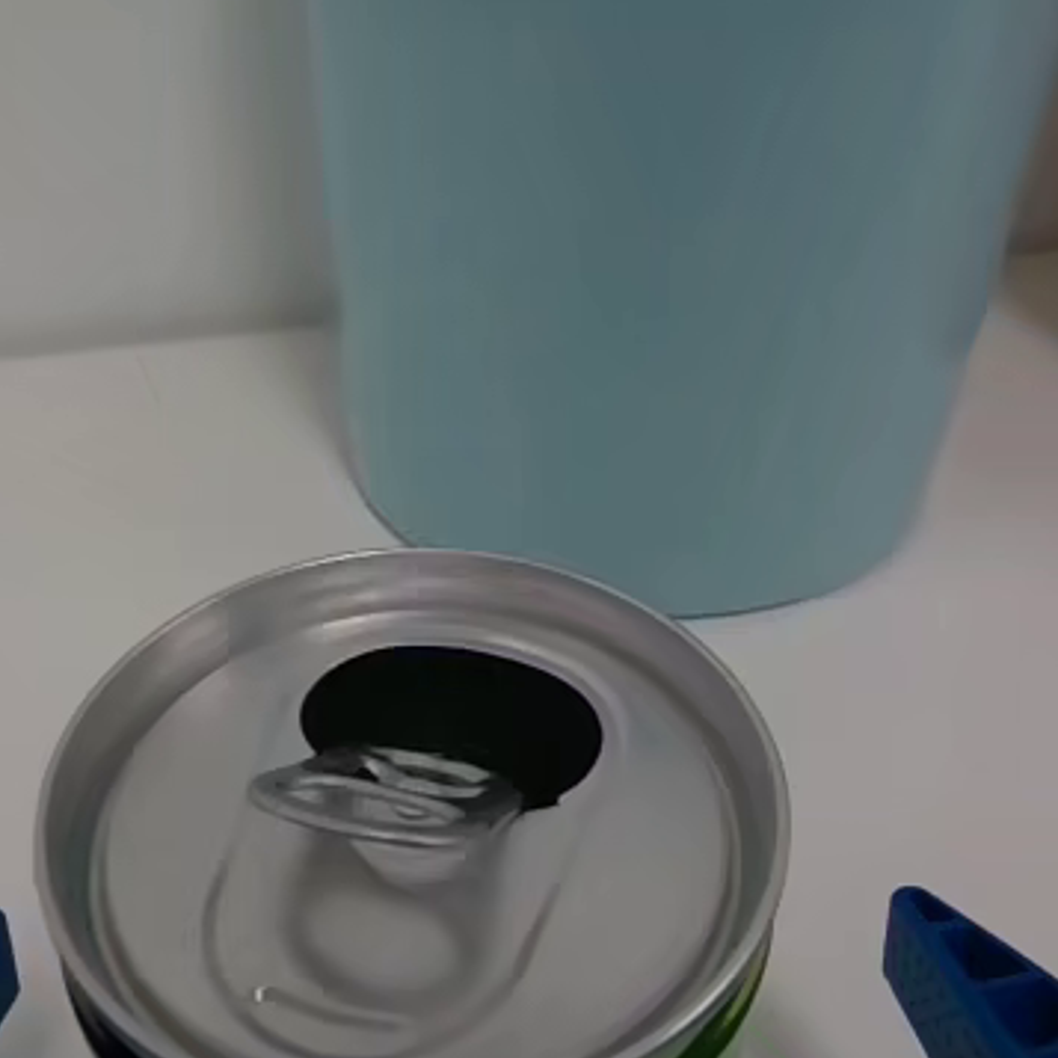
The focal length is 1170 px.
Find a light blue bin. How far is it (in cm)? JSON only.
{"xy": [680, 120], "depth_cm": 19.3}
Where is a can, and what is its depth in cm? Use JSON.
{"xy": [422, 991], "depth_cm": 7.2}
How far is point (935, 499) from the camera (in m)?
0.299
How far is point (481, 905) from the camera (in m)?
0.077
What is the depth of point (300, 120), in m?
0.340
